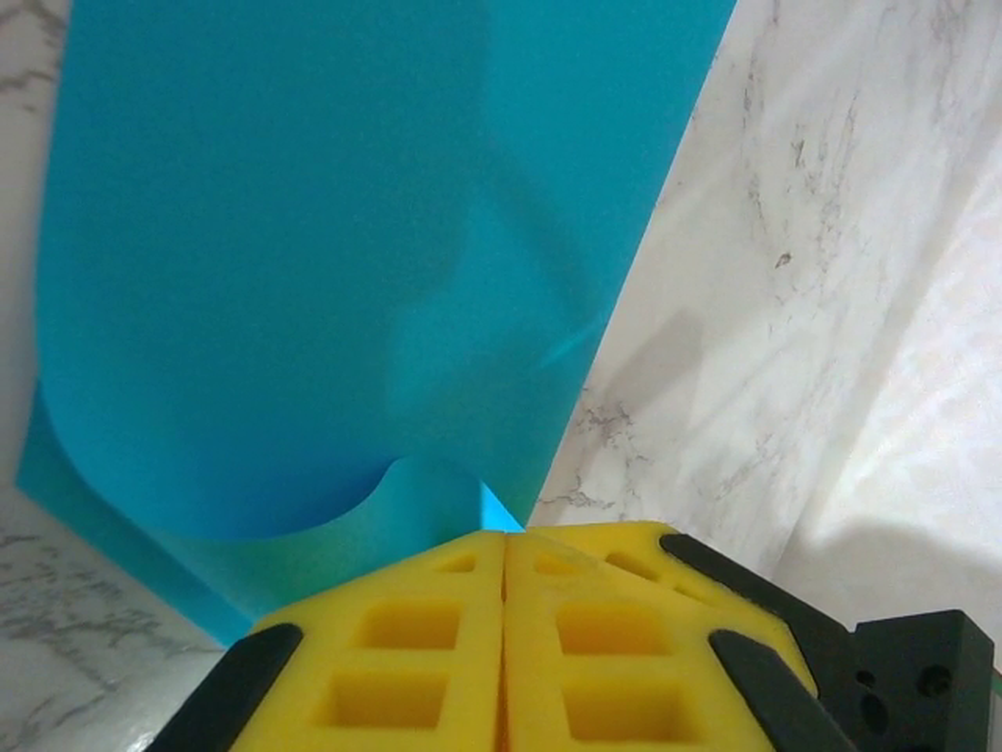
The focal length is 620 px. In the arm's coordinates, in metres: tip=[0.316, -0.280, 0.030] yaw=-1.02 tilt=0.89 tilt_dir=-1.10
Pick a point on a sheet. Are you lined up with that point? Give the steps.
Sheet: at (346, 253)
Going straight down, the gripper lands at: (426, 511)
Error right in the image ≈ -0.006 m
Error up in the image ≈ 0.047 m
Image right, in the arm's axes = (cos(yaw), sin(yaw)) = (cos(-1.02), sin(-1.02)) = (0.523, -0.852)
Image up, in the arm's axes = (-sin(yaw), cos(yaw)) = (0.852, 0.523)
Move = error right * image right + error up * image up = -0.006 * (0.523, -0.852) + 0.047 * (0.852, 0.523) = (0.037, 0.030) m
New position = tip + move = (0.316, -0.280) + (0.037, 0.030) = (0.353, -0.250) m
Length of the move = sqrt(0.037^2 + 0.030^2) = 0.048 m
Lined up (within 0.02 m)? 0.048 >= 0.02, so no
